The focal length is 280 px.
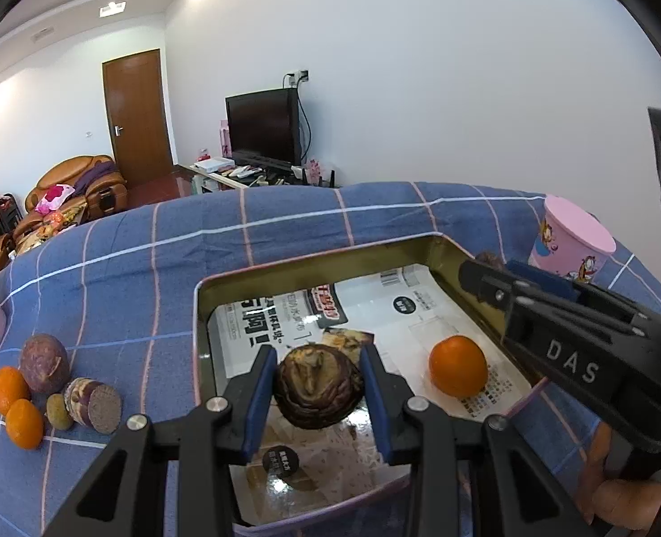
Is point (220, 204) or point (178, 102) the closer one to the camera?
point (220, 204)

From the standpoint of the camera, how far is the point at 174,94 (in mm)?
2754

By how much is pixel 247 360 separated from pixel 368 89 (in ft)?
4.236

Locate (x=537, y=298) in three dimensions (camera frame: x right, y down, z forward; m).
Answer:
(0.082, 0.010, 0.085)

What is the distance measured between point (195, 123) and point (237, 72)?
4.064ft

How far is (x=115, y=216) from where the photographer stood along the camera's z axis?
223 millimetres

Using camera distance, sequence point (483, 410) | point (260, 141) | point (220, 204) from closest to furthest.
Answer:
point (483, 410) → point (220, 204) → point (260, 141)

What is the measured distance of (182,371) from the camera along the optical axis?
0.521ft

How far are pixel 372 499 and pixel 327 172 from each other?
1.417 meters

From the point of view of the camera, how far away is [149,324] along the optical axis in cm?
18.8

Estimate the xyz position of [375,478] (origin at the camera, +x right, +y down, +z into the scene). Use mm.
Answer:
(25, 108, 110)

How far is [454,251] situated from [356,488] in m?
0.186

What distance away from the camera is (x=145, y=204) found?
2571mm

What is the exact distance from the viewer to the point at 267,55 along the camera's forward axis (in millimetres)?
1381

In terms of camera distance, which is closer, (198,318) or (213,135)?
(198,318)

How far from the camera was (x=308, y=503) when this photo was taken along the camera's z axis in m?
0.098

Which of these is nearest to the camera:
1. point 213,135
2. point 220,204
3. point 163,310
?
point 163,310

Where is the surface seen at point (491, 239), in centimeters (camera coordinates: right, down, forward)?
(18.4, -3.5, 27.3)

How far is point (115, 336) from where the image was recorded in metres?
0.174

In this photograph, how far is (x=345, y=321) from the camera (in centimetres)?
20.1

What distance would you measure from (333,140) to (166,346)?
4.604 ft

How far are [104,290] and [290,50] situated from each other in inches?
66.51
